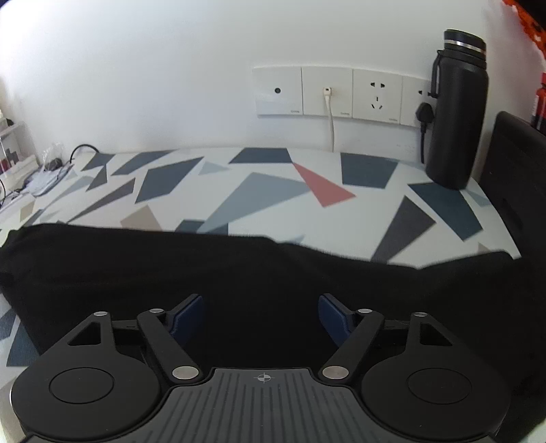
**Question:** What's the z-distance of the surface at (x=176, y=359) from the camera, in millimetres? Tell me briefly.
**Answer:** The depth of the surface at (x=176, y=359) is 62 millimeters.

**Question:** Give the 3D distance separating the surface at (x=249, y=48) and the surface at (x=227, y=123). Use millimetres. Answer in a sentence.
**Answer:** The direct distance between the surface at (x=249, y=48) and the surface at (x=227, y=123) works out to 155 millimeters.

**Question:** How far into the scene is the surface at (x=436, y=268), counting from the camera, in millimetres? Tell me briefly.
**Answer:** The depth at the surface at (x=436, y=268) is 202 millimeters.

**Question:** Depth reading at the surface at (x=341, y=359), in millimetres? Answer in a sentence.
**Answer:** From the lens, the surface at (x=341, y=359) is about 62 millimeters away.

